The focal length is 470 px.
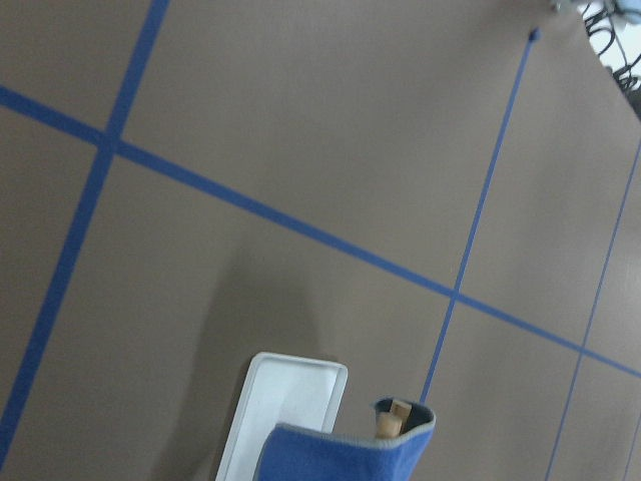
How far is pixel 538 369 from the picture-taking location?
0.670 metres

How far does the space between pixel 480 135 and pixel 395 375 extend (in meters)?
0.265

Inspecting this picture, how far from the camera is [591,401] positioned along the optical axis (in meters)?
0.818

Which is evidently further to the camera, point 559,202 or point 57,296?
point 559,202

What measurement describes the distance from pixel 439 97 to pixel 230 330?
286 millimetres

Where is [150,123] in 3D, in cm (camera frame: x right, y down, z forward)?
(-10.6, -7.4, 28.9)

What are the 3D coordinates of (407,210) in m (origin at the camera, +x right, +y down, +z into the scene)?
(0.082, -0.031, 0.443)

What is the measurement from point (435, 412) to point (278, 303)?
27.2 cm

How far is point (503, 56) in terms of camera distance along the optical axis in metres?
0.489

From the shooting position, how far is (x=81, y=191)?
273 mm

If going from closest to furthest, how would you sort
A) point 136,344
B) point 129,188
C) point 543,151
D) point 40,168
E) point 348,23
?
point 40,168 < point 129,188 < point 136,344 < point 348,23 < point 543,151

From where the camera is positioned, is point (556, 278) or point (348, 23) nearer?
point (348, 23)

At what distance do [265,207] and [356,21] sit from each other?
0.165 meters

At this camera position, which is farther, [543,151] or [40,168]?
[543,151]

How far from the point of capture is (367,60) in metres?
0.382

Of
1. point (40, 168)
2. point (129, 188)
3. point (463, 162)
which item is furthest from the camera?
point (463, 162)

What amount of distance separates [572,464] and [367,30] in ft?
2.689

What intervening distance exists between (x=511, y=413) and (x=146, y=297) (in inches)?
21.41

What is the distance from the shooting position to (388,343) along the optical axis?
0.462 m

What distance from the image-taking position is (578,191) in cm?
64.6

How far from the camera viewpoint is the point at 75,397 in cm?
29.2

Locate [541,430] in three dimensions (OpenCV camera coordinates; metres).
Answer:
(0.338, 0.287, 0.713)

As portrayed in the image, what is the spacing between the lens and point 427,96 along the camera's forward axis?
0.432 meters
